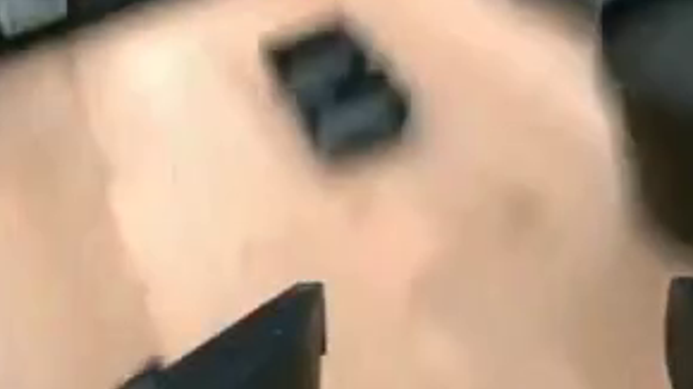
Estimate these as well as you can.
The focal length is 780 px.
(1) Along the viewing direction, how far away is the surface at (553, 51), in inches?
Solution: I'd say 18.6 inches.
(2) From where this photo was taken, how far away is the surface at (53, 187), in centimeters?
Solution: The surface at (53, 187) sits about 46.6 centimeters away.
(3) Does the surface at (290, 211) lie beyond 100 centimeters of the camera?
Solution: Nope
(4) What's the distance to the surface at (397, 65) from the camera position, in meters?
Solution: Somewhere near 0.494 meters.
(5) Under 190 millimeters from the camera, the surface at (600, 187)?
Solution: Nope
